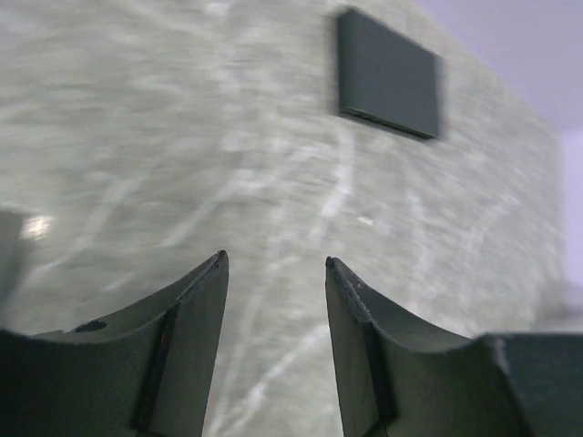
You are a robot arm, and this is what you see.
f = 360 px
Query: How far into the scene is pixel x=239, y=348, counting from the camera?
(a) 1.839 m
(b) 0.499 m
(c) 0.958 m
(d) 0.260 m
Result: (d) 0.260 m
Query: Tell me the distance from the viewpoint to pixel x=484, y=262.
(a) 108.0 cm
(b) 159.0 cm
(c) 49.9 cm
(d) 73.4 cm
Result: (c) 49.9 cm
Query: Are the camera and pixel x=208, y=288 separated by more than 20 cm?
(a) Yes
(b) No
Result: (b) No
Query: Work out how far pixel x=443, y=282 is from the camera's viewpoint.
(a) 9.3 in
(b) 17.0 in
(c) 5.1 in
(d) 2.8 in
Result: (b) 17.0 in
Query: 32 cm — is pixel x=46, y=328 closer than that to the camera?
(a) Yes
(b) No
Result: (a) Yes
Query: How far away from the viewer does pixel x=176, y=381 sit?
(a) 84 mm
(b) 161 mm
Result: (a) 84 mm
